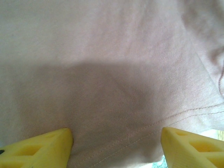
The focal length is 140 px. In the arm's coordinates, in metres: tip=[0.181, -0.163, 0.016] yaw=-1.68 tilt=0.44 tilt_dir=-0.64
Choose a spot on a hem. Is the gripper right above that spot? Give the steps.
Hem: pixel (133, 141)
Where the gripper would land: (114, 131)
Offset right in the picture: about 0.013 m
Offset up in the picture: about -0.009 m
Picture right, in the arm's axes = (cos(yaw), sin(yaw)) = (cos(-1.68), sin(-1.68)) = (-0.109, -0.994)
Picture up, in the arm's axes = (-sin(yaw), cos(yaw)) = (0.994, -0.109)
Move = offset right * picture right + offset up * picture up = 0.013 * (-0.109, -0.994) + (-0.009) * (0.994, -0.109) = (-0.010, -0.012) m
New position = tip + move = (0.181, -0.163) + (-0.010, -0.012) = (0.171, -0.175) m
Length of the move = sqrt((-0.010)^2 + (-0.012)^2) = 0.016 m
Lined up (within 0.02 m)? 0.016 < 0.02, so yes
